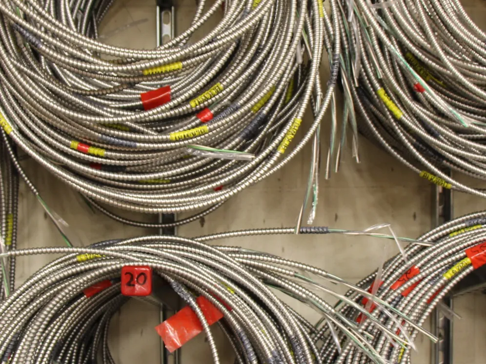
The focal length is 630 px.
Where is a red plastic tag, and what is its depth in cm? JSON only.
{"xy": [187, 323], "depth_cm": 83.7}
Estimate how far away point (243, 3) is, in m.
0.815
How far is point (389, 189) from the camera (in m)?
1.086
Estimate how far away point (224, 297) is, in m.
0.801
